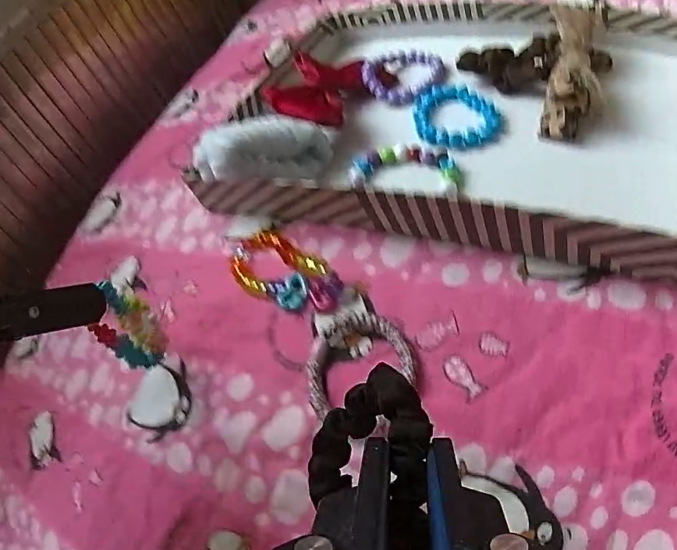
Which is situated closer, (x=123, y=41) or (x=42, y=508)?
(x=42, y=508)

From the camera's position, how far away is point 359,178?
0.951 ft

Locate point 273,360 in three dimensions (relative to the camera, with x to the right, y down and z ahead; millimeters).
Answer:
(-34, 43, 243)

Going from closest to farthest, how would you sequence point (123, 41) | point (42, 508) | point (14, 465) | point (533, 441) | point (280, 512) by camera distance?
1. point (533, 441)
2. point (280, 512)
3. point (42, 508)
4. point (14, 465)
5. point (123, 41)

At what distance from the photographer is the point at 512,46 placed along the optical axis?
0.334 metres

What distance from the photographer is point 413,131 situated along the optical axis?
30.8 cm

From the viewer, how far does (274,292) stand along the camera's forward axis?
26.7 centimetres

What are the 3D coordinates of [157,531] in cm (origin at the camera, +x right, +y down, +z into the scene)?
(-9.7, 12.6, 20.8)

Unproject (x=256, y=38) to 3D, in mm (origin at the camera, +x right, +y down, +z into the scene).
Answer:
(-97, -267, 492)

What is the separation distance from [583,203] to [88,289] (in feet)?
0.819

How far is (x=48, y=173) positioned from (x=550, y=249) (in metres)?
0.553

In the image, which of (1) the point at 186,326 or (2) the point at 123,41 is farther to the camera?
(2) the point at 123,41

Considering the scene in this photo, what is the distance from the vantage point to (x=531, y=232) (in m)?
0.204

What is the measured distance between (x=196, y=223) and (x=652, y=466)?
31.8cm

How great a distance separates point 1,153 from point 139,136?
0.715ft

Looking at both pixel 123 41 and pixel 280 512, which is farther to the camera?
pixel 123 41

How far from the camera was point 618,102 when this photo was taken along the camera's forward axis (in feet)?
0.859

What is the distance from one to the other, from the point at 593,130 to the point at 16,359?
1.531 feet

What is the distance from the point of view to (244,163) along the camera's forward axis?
0.274 m

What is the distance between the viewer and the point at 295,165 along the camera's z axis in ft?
0.986

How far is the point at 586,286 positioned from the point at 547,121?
4.62 inches

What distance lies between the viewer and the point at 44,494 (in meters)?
0.250

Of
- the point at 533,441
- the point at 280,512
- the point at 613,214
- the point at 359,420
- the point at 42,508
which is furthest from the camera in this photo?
the point at 42,508
